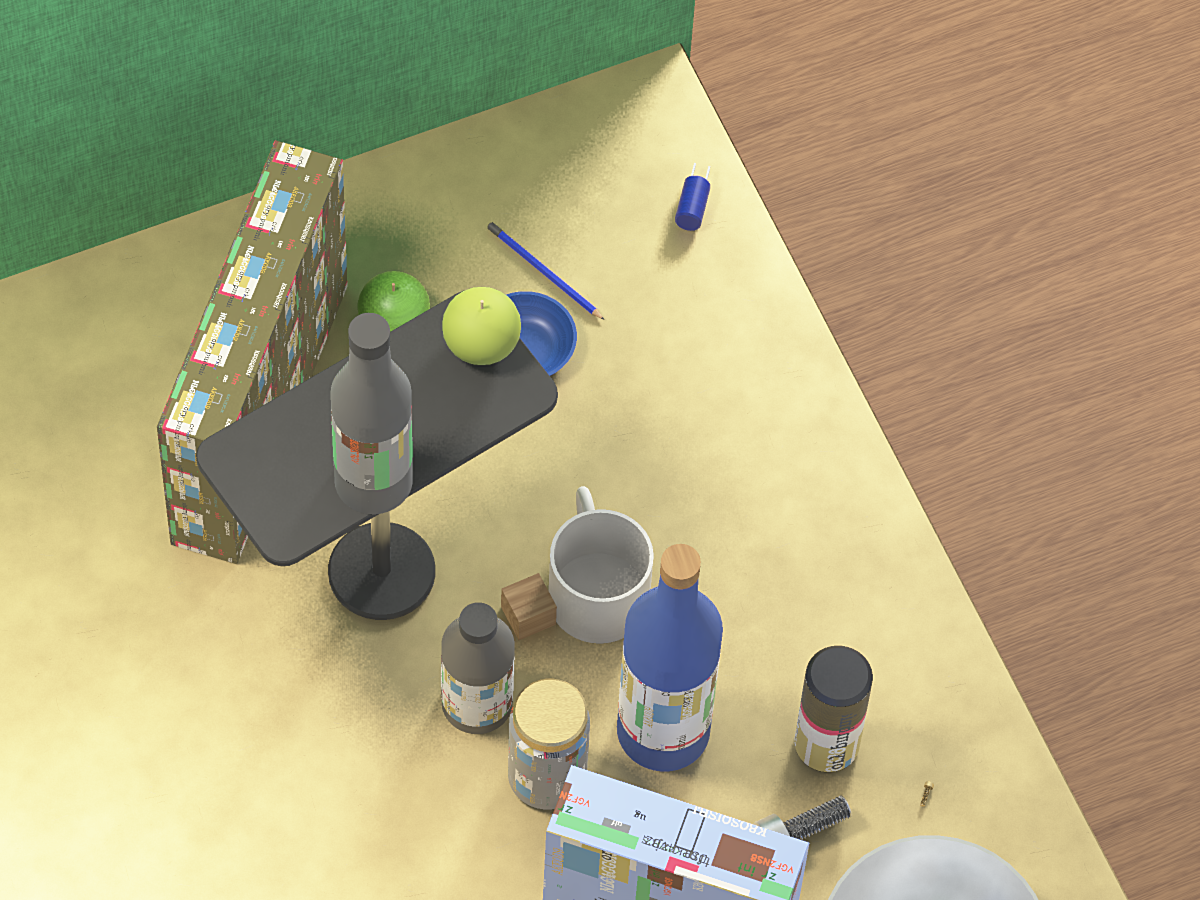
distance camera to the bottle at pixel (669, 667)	11.4 ft
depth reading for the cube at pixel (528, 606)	12.0 ft
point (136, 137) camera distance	12.2 ft
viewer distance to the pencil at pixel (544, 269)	12.6 ft
